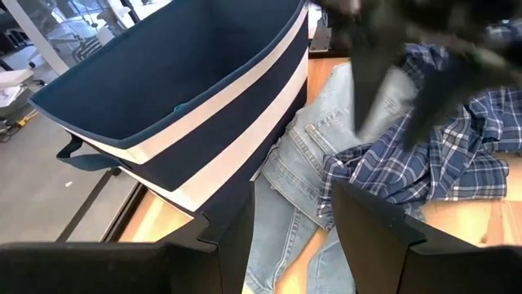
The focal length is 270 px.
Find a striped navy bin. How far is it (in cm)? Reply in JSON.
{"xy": [223, 105], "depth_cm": 32.1}
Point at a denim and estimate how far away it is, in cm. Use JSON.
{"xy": [318, 135], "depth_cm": 44.2}
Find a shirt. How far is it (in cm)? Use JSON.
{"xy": [450, 171], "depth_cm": 36.6}
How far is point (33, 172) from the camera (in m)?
2.27
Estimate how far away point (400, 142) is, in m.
0.40
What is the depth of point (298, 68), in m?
0.47
